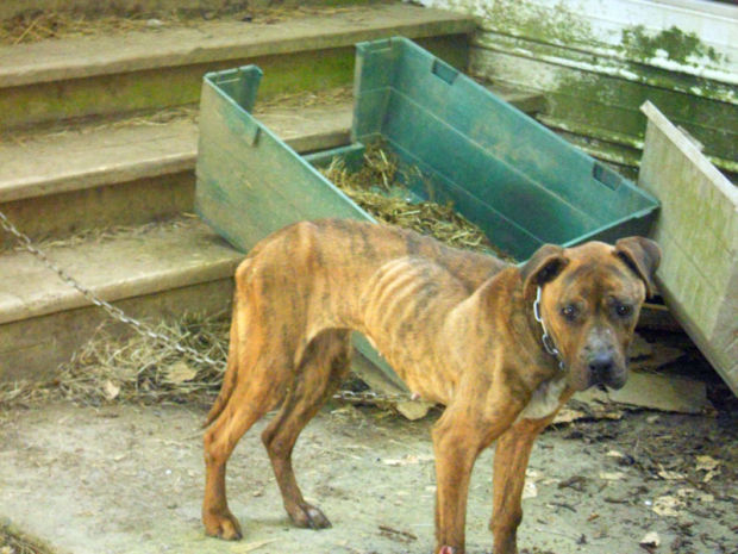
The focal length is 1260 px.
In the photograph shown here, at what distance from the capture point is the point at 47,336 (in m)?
5.32

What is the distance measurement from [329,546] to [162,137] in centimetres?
263

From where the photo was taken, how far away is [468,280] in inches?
157

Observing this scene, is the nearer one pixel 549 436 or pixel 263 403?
pixel 263 403

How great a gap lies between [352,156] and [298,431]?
7.17 ft

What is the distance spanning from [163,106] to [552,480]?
2889mm

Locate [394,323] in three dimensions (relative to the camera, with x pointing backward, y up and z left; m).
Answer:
(-4.00, -0.15, -0.08)

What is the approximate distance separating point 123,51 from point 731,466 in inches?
137

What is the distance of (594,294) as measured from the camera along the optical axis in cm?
346

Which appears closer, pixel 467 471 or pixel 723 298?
pixel 467 471

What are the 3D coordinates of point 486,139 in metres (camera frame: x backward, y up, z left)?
(-6.05, 0.66, -0.56)

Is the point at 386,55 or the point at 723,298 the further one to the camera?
the point at 386,55

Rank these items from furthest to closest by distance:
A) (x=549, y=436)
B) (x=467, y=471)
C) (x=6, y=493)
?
(x=549, y=436) > (x=6, y=493) > (x=467, y=471)

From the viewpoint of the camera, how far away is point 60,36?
6551 mm

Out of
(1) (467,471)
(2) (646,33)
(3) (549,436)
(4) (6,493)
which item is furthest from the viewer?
(2) (646,33)

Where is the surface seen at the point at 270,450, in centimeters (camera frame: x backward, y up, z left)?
(-444, -61, 34)

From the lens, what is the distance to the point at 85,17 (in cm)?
680

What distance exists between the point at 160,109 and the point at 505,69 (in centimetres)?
207

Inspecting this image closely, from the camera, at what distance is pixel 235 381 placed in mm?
4289

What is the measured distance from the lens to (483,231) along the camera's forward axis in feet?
19.9

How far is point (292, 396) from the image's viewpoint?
4.43m

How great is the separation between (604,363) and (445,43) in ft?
14.1

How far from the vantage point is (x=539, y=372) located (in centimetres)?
368
